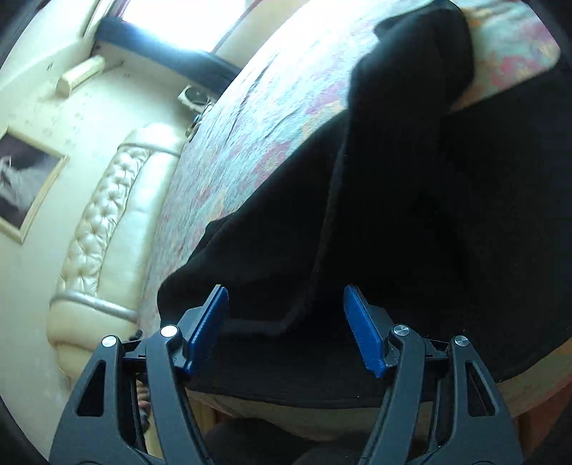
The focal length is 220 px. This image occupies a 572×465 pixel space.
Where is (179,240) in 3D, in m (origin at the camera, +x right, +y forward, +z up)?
(-0.335, 0.629, -0.032)

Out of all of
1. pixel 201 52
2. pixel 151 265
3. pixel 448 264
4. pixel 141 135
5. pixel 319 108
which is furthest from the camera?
pixel 201 52

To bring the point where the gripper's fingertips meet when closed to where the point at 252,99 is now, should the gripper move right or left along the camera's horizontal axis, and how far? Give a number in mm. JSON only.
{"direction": "left", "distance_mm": 101}

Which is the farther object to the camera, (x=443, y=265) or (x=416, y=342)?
(x=443, y=265)

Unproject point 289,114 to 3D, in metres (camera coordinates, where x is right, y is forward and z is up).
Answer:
(0.004, 0.326, 0.192)

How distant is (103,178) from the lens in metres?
1.11

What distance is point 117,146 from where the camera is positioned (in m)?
1.40

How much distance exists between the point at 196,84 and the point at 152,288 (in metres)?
2.56

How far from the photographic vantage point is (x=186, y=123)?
2017 millimetres

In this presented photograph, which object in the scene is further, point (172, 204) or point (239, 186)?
point (172, 204)

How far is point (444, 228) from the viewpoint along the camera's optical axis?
4.21 inches

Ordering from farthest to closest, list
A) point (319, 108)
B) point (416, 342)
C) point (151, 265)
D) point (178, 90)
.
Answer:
point (178, 90), point (151, 265), point (319, 108), point (416, 342)

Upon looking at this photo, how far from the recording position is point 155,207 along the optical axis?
1162 millimetres

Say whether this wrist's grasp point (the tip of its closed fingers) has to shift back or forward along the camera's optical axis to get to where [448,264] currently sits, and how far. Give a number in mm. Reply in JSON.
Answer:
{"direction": "back", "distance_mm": 28}

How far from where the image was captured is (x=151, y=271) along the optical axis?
921 mm

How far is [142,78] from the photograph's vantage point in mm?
1857

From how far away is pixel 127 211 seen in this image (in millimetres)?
1066

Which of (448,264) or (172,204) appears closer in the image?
(448,264)

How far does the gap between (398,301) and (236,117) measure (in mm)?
676

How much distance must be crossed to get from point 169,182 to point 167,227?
21.54 inches

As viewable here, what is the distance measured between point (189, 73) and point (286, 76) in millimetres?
2528

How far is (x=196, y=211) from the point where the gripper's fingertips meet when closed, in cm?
50.7

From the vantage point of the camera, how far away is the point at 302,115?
0.29 meters

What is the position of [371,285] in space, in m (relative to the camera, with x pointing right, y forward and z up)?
(0.052, 0.123, -0.034)

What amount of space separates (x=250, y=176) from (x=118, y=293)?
1.00 m

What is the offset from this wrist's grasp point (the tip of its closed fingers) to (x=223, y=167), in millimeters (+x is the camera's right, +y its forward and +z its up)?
(-151, 368, 188)

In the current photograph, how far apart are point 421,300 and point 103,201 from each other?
155.2 centimetres
